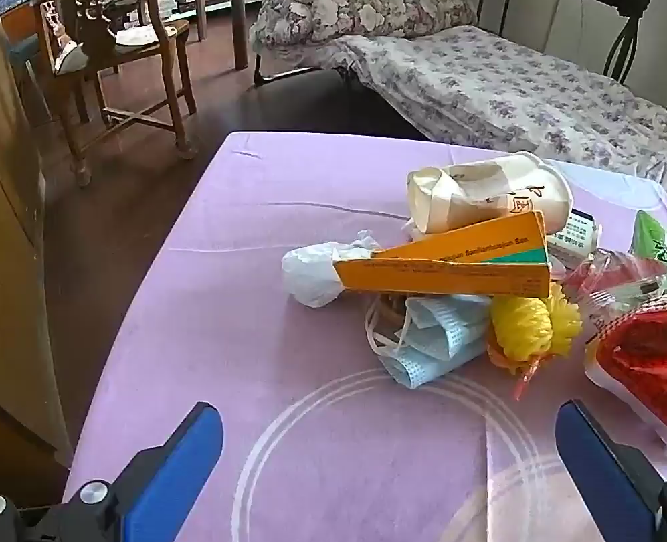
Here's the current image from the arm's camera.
Q: Depth reading at the paper cup at [491, 199]?
A: 21.8cm.
Q: ok so the spot at pixel [557, 91] and the pleated blue fabric mask at [437, 336], which one is further away from the camera in this shot
A: The spot at pixel [557, 91].
Q: What is the depth value of the spot at pixel [349, 281]?
A: 20.9cm.
Q: Distance from camera: which is greater, the crumpled white tissue at [314, 269] or the spot at pixel [530, 486]?
A: The crumpled white tissue at [314, 269].
Q: What distance separates the pleated blue fabric mask at [437, 336] from the matt purple cloth at [203, 370]?
A: 12.9cm.
Q: Give me the range from the camera to the spot at pixel [346, 240].
A: 28.7cm.
Q: What's the distance from my viewpoint to the matt purple cloth at [203, 370]?
A: 22.0cm.
